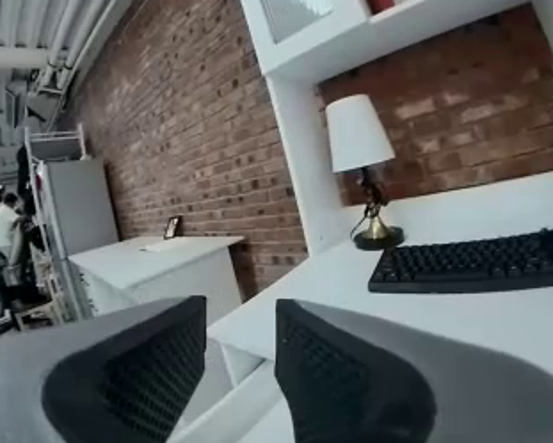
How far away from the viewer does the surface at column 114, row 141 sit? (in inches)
about 77.9 inches
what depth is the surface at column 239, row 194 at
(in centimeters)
about 126.4 centimeters
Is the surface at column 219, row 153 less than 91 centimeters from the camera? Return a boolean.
false
